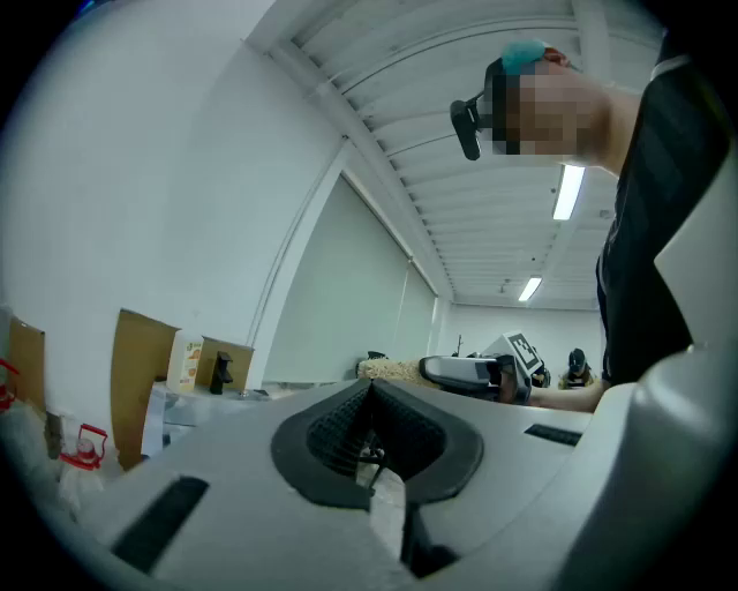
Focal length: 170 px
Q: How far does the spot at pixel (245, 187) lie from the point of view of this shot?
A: about 71.0 cm
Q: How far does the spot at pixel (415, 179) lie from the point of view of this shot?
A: about 184.4 cm
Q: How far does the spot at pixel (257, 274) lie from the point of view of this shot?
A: about 80.4 cm
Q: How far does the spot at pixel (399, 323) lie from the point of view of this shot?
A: about 257.5 cm
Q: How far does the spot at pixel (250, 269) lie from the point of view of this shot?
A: about 77.5 cm
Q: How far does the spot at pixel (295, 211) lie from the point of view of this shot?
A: about 97.5 cm
